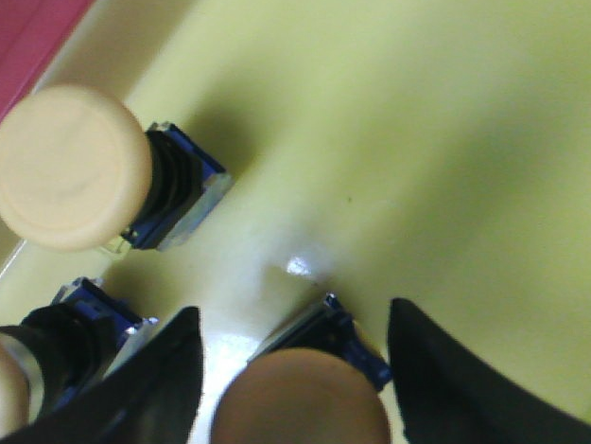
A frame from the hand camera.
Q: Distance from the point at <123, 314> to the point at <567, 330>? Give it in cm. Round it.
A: Approx. 15 cm
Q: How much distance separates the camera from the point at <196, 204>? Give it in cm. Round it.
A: Approx. 16 cm
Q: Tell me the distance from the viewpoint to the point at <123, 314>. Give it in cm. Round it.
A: Approx. 17 cm
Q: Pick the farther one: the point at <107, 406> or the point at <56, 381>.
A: The point at <56, 381>
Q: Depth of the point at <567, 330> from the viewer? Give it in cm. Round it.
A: Approx. 16 cm
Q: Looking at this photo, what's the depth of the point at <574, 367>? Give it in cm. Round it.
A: Approx. 16 cm
